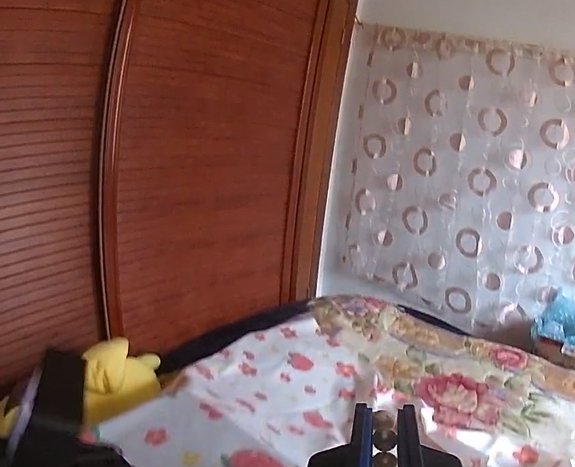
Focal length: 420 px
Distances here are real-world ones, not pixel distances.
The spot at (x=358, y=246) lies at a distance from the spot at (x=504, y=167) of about 0.95m.
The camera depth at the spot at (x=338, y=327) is 1.34m.
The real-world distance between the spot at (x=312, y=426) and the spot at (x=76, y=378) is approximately 0.75m.
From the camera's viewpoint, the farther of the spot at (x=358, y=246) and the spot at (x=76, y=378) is the spot at (x=358, y=246).
